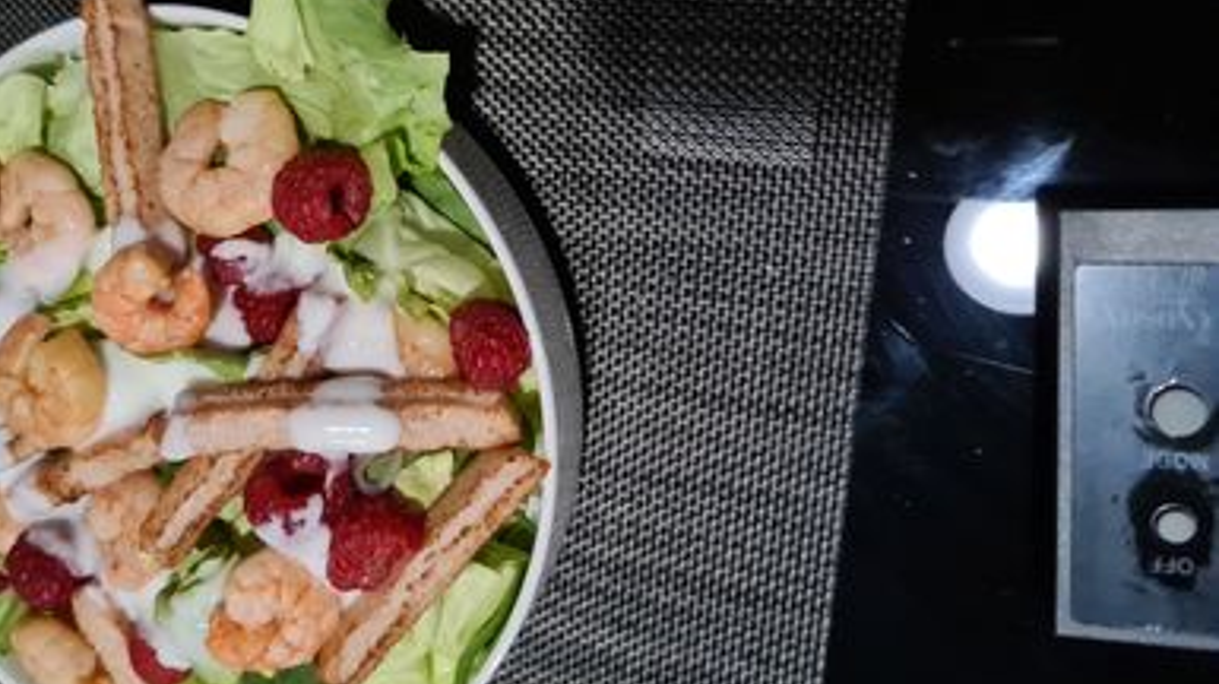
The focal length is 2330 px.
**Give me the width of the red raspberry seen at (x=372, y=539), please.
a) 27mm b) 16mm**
a

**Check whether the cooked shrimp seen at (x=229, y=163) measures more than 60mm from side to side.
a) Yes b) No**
b

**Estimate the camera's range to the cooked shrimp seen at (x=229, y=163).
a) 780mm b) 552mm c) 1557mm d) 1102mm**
b

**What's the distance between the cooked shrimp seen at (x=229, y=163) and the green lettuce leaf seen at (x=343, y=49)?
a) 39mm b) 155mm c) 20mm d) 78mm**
a

